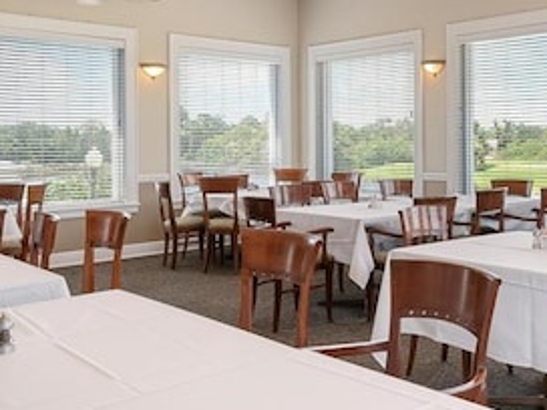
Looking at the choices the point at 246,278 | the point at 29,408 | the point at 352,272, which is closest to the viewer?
the point at 29,408

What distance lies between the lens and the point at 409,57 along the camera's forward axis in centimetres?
797

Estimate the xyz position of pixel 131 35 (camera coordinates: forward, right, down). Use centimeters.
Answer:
(806, -156, -193)

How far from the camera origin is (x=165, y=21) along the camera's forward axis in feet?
27.1

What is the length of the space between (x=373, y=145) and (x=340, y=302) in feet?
11.3

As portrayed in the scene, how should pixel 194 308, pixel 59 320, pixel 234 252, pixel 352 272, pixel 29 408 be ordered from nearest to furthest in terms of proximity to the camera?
pixel 29 408 < pixel 59 320 < pixel 352 272 < pixel 194 308 < pixel 234 252

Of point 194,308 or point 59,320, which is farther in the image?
point 194,308

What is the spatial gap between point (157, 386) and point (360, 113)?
7483mm

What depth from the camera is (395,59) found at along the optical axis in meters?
8.16

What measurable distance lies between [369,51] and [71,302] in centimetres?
665

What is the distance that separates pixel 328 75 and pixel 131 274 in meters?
3.70

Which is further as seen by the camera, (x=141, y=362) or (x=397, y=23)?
(x=397, y=23)

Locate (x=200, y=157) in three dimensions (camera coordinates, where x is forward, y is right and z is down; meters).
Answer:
(8.78, -0.86, -0.60)

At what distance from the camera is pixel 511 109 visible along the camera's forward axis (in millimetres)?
6975

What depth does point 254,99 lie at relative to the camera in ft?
30.2

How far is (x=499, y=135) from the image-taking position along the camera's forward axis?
7.13 meters

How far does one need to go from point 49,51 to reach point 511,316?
20.8 ft

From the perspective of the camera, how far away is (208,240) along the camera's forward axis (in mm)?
7284

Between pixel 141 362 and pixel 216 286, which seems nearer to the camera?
pixel 141 362

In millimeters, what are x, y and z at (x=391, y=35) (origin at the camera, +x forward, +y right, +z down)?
(8052, 1406, -2053)

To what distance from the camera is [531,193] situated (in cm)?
671

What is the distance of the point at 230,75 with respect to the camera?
29.3 ft

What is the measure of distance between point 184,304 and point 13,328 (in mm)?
3781
